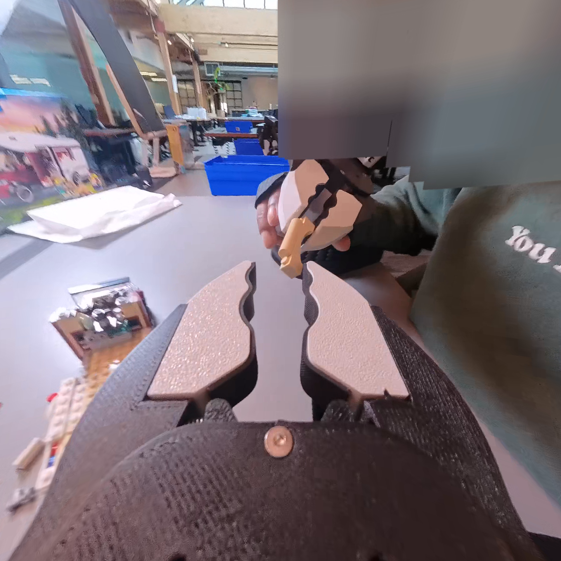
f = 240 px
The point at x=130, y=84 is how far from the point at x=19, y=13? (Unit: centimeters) 534.2 centimeters
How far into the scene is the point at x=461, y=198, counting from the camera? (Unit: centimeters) 24.5 centimeters
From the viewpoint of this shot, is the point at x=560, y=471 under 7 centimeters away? no
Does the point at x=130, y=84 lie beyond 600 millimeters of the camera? yes
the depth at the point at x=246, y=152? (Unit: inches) 55.0 inches
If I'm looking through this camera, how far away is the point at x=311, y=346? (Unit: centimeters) 7.7 centimeters
